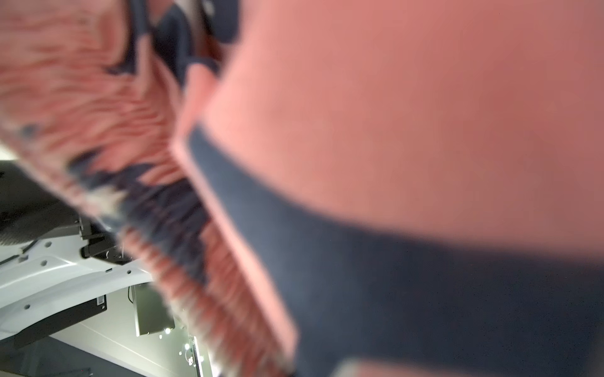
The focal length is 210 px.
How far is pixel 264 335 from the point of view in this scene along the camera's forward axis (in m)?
0.068

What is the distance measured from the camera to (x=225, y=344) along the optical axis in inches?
2.31

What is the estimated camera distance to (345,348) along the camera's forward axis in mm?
54
